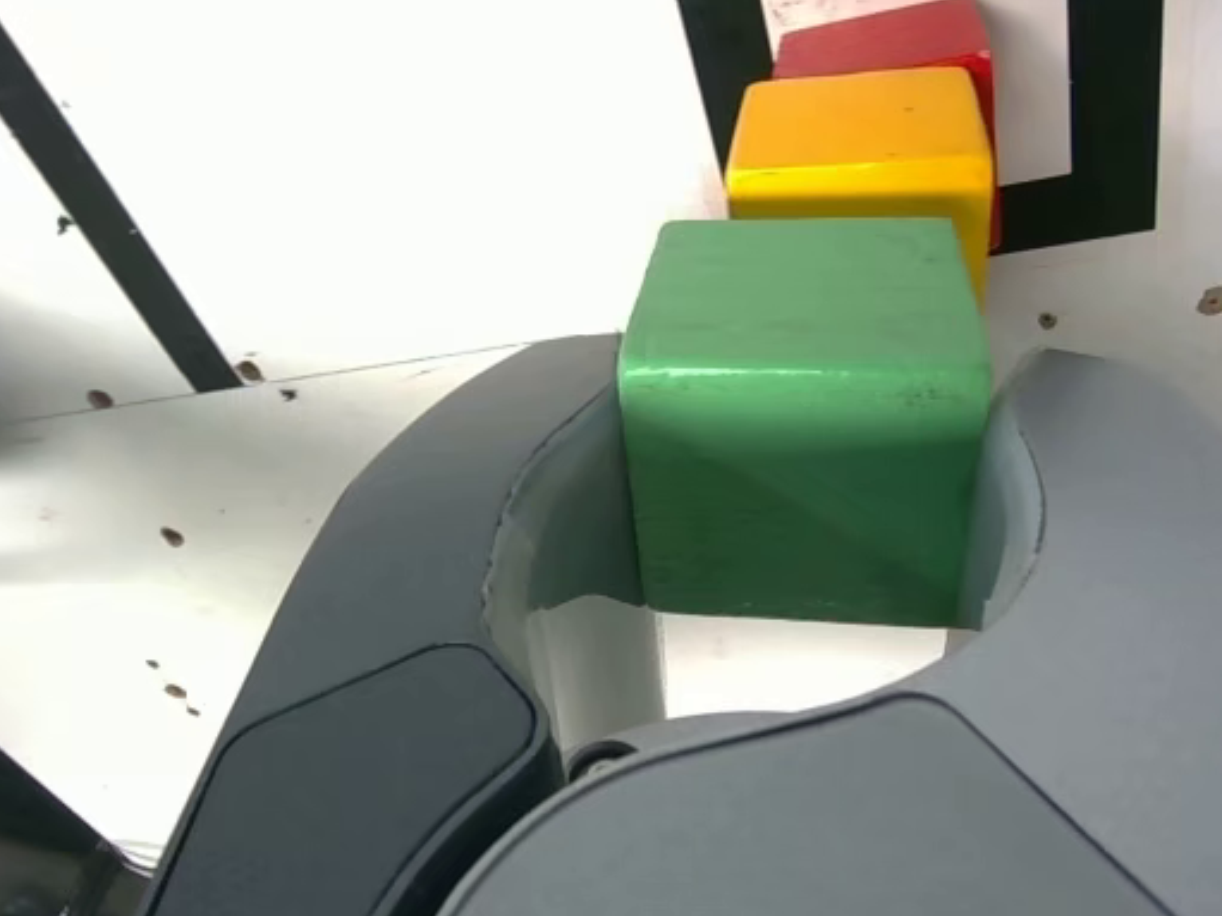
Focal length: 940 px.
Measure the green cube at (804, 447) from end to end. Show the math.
Actual span ≈ 5.1 cm
Opposite edges: (804, 221), (804, 618)
Span in pixels = 618 - 221 = 397 px
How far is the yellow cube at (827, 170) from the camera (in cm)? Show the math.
Actual span ≈ 3.9 cm
Opposite edges: (730, 162), (992, 185)
Span in pixels = sqrt((992 - 730)^2 + (185 - 162)^2) = 263 px
Depth = focal length * actual span / span in pixels = 940 * 3.9 / 263 = 13.9 cm
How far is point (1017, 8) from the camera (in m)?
0.193
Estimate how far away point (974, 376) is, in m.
0.095
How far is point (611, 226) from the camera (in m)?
0.242
